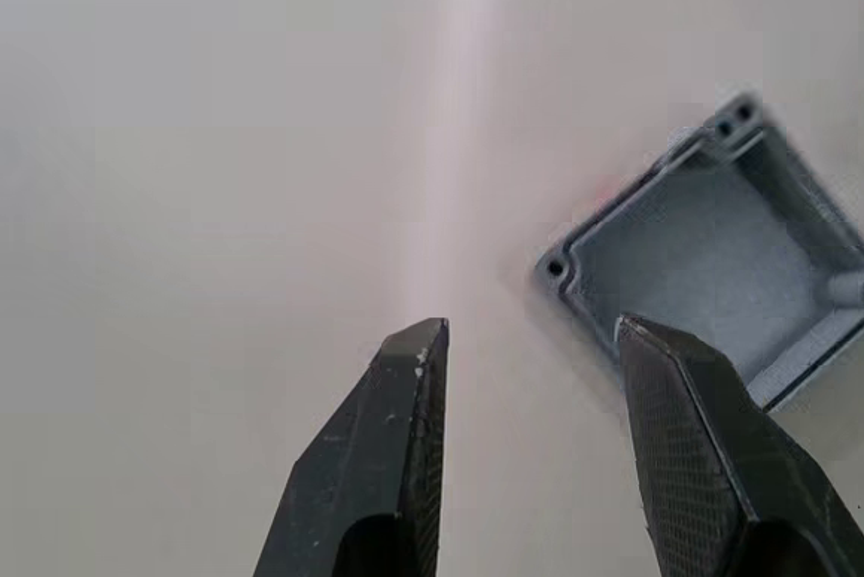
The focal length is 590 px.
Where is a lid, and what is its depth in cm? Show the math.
Location: (717, 273)
Opposite edges: (639, 179), (808, 379)
Span in pixels = sqrt((808 - 639)^2 + (379 - 179)^2) = 262 px
True span: about 6.8 cm
Distance = focal length * true span / span in pixels = 590 * 6.8 / 262 = 15.3 cm
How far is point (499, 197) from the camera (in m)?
0.167
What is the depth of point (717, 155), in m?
0.160
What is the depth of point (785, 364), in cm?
15.6
